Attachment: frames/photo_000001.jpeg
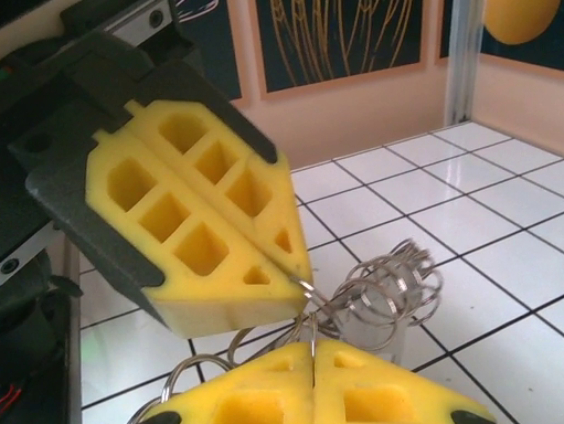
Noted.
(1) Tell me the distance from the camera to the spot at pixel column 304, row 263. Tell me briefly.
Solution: It's roughly 4.4 in from the lens.
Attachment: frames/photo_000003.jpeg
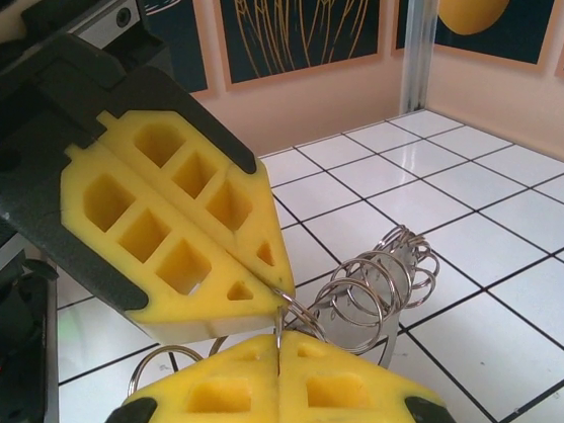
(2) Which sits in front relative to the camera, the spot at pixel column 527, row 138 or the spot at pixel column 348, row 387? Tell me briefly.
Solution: I'd say the spot at pixel column 348, row 387.
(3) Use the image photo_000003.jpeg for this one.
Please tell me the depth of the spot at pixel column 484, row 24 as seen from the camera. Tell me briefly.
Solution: It's roughly 27.1 in from the lens.
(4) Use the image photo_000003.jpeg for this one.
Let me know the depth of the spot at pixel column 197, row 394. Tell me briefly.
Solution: Maybe 2.7 in.
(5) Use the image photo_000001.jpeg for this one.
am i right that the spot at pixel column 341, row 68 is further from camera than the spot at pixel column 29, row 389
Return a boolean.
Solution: True
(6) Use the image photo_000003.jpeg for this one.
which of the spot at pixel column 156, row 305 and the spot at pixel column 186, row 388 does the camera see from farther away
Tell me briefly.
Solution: Looks like the spot at pixel column 156, row 305.
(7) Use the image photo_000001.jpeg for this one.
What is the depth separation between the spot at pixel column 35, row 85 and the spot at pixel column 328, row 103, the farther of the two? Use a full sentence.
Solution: The spot at pixel column 328, row 103 is 25.7 in farther back.
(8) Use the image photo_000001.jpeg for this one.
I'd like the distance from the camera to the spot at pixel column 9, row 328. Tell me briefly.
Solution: The depth is 14.1 in.
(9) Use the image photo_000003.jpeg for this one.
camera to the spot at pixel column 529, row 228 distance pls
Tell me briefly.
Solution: It's roughly 18.8 in from the lens.
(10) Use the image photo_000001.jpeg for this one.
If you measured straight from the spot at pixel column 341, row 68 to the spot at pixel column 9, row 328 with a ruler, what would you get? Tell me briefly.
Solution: roughly 23.9 in
